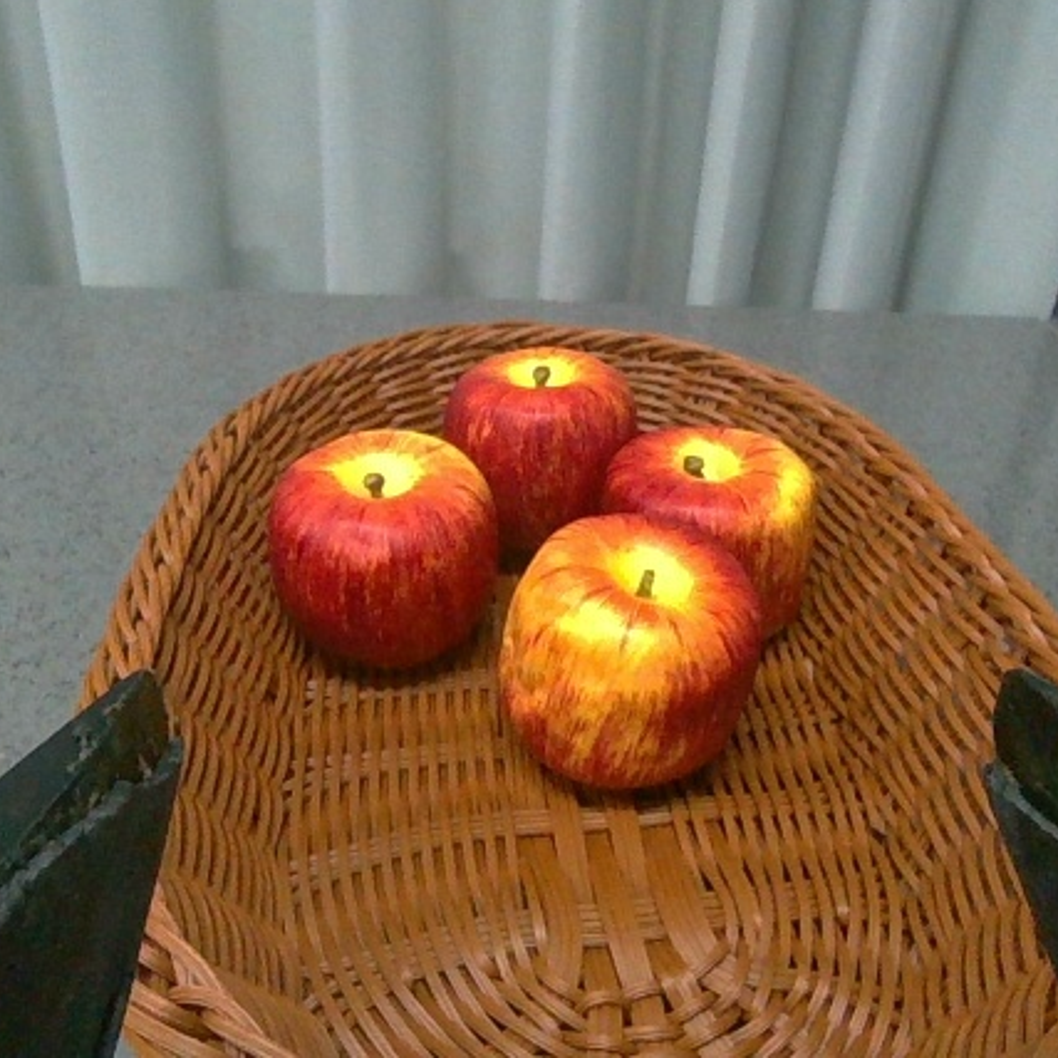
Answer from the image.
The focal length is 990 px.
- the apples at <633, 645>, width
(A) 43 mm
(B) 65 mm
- B
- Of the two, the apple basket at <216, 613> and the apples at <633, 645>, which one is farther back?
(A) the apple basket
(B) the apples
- A
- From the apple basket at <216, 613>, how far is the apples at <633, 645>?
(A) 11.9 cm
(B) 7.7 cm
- A
